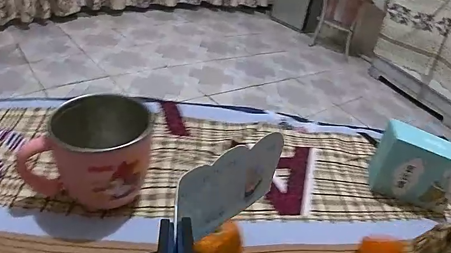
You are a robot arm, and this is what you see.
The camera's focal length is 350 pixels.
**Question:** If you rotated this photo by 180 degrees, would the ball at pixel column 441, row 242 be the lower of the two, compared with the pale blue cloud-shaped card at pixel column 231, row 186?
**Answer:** no

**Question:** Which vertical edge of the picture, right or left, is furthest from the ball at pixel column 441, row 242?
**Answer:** left

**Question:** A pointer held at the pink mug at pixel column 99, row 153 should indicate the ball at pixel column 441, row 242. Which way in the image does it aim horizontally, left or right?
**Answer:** right

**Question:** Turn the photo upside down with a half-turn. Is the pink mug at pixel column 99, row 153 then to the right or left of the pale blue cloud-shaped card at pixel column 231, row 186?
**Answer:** right

